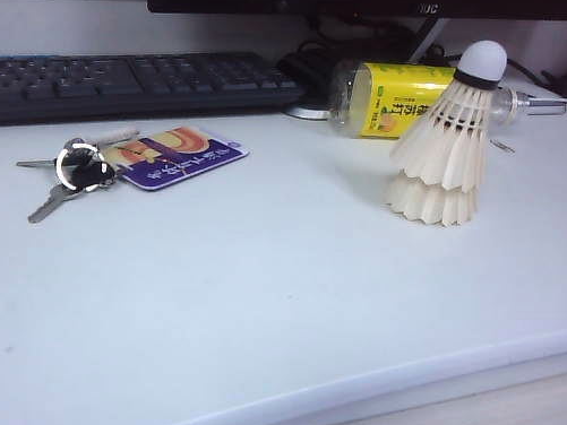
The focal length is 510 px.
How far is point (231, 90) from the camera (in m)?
0.474
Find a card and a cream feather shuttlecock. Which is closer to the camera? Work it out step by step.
Card: pixel (156, 161), depth ≈ 38.6 cm
Cream feather shuttlecock: pixel (438, 154), depth ≈ 33.2 cm
Comparison: 33.2 < 38.6
Closer: cream feather shuttlecock
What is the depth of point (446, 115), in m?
0.325
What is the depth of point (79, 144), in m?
0.352
